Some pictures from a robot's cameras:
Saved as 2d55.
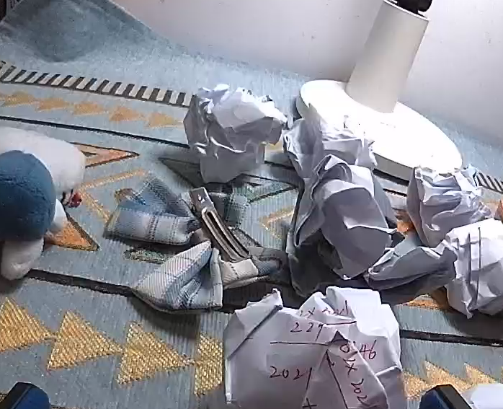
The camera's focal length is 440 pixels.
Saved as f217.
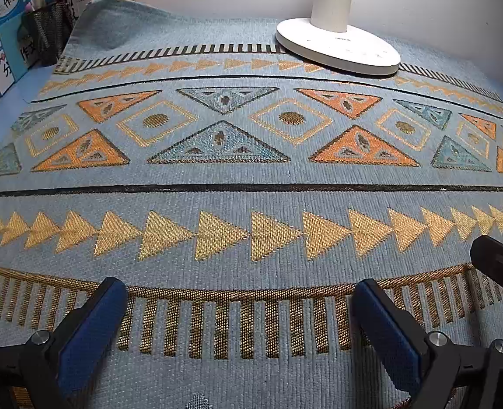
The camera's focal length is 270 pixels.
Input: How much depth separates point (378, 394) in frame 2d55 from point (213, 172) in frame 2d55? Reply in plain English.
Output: The additional distance from the camera to point (213, 172) in frame 2d55, beyond point (378, 394) in frame 2d55, is 0.141 metres.
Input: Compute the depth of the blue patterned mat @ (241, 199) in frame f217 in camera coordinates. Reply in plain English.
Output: The z-distance from the camera to the blue patterned mat @ (241, 199) in frame f217 is 0.140 metres.
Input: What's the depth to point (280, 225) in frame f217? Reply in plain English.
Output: Point (280, 225) in frame f217 is at a depth of 0.130 metres.
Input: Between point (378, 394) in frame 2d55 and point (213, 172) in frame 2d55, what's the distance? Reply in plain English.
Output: The straight-line distance between point (378, 394) in frame 2d55 and point (213, 172) in frame 2d55 is 0.164 metres.
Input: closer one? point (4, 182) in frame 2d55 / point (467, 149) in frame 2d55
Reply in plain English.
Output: From the camera's viewpoint, the closer of point (4, 182) in frame 2d55 and point (467, 149) in frame 2d55 is point (4, 182) in frame 2d55.
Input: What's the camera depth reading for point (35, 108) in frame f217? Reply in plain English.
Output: The camera sees point (35, 108) in frame f217 at a depth of 0.197 metres.
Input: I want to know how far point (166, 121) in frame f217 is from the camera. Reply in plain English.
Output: Judging by eye, point (166, 121) in frame f217 is 0.177 metres from the camera.
